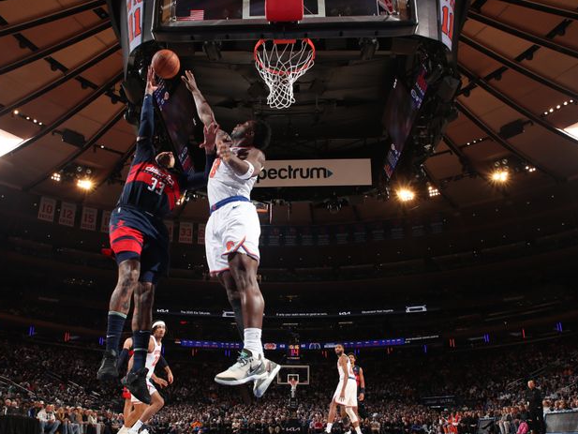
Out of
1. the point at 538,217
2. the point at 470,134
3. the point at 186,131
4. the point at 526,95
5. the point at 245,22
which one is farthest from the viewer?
the point at 538,217

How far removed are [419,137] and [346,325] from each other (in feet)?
94.4

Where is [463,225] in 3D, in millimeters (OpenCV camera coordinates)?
(10595, 516, 31469)

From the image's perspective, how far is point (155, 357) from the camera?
8842 millimetres

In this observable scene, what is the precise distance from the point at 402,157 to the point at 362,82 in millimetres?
1846

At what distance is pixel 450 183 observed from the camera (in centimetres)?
2461

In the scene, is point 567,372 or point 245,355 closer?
point 245,355

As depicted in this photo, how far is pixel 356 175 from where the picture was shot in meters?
11.6

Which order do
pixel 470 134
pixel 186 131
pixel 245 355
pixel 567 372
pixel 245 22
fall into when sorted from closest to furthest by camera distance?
pixel 245 355 < pixel 245 22 < pixel 186 131 < pixel 470 134 < pixel 567 372

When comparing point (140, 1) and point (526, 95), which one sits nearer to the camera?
point (140, 1)

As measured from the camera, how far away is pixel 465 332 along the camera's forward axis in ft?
109

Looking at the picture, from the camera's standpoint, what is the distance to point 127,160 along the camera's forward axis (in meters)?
19.4

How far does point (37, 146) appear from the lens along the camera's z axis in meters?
20.0

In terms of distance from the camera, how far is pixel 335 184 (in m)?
11.5

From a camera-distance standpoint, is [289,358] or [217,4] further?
[289,358]

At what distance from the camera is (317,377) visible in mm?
35274

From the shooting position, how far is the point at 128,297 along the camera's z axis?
16.2ft

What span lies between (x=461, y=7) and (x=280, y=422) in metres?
22.4

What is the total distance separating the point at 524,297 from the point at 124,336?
2568cm

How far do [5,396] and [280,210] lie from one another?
1645cm

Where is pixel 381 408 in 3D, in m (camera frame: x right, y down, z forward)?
(5.56, 11.47, 30.85)

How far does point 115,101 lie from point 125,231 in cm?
1133

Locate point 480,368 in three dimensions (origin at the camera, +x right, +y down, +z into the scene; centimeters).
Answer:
(1204, 957, 3258)
